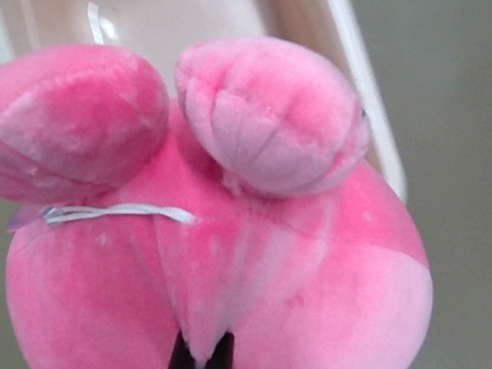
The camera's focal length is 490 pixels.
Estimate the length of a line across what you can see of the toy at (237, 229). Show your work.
Physical size ≈ 15.2 cm
Edges: (12, 239), (411, 222)
Size in pixels = √((411 − 12)² + (239 − 222)²) = 399 px
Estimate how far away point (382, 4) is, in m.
0.456
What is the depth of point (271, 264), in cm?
16.2
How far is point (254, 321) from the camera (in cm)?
15.8
